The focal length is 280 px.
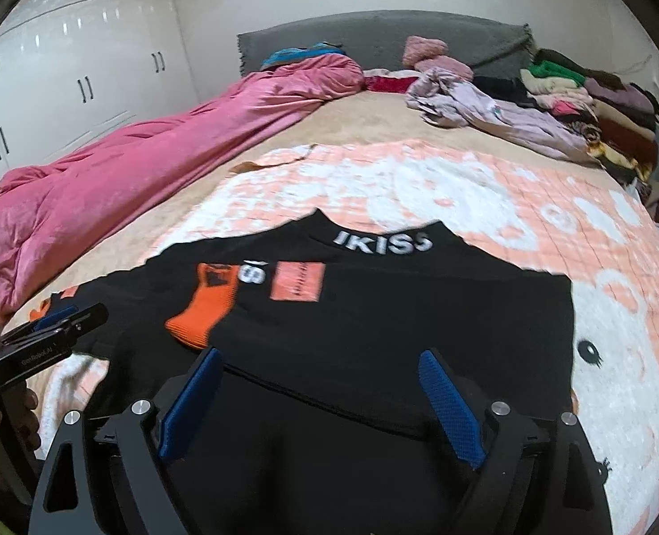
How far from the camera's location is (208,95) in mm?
2131

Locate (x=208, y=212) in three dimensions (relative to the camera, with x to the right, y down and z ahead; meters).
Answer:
(-0.192, -0.090, 0.400)

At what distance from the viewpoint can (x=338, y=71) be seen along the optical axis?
115.8 cm

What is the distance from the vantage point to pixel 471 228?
0.290 m

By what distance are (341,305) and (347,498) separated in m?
0.141

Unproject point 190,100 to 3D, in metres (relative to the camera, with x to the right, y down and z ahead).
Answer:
(-1.393, -1.731, 2.134)

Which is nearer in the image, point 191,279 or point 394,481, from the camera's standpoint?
point 394,481

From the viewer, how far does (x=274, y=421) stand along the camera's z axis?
15.6 cm

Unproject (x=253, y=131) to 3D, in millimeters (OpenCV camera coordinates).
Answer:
(-213, -390, 687)

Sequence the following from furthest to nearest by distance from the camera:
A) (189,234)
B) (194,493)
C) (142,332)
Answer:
(189,234) → (142,332) → (194,493)

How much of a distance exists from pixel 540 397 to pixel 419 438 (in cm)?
9.5

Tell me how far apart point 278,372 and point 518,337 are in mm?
182

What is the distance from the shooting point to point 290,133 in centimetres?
73.0

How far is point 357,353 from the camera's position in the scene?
180 millimetres

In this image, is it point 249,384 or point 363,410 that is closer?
point 363,410

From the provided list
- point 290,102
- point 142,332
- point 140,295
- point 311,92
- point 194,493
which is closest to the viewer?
point 194,493

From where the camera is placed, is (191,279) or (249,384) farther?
(191,279)

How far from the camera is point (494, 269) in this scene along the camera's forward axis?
22.3 cm

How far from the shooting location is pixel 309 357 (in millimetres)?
178

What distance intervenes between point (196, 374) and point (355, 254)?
7.58 inches

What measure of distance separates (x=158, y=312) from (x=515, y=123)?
91.6 cm

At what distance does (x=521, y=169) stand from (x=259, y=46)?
2093 mm

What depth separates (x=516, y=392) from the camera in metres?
0.142
